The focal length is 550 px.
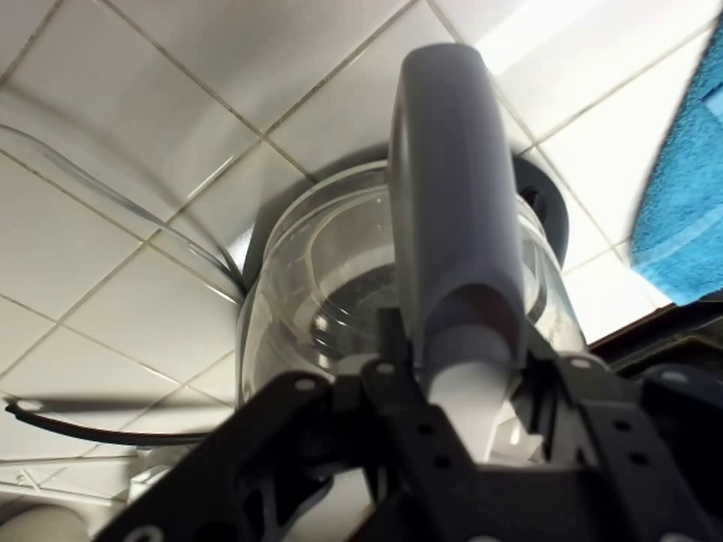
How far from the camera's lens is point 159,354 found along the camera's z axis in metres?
0.439

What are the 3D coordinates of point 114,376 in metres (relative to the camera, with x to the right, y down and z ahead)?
(-0.206, 0.087, 0.455)

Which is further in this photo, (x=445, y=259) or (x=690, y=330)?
(x=690, y=330)

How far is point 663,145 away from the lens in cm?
33.2

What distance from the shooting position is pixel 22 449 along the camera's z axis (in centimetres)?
52.6

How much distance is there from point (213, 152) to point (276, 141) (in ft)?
0.121

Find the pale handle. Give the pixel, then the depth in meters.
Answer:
[454, 189], 0.142 meters

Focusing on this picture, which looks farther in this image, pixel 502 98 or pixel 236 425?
pixel 502 98

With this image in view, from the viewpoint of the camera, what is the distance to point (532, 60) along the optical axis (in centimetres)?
29.0

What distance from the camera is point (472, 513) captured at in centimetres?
7.5

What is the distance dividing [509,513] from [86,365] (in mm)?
437

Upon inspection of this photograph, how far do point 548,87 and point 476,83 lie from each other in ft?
0.549

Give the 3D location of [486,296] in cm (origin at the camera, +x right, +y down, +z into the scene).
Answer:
(3.1, 0.6, 13.6)

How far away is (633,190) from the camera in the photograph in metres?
0.353

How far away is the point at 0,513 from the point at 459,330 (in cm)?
69.8

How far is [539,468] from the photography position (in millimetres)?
98

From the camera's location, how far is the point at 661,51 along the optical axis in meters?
0.291

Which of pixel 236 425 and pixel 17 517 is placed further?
pixel 17 517
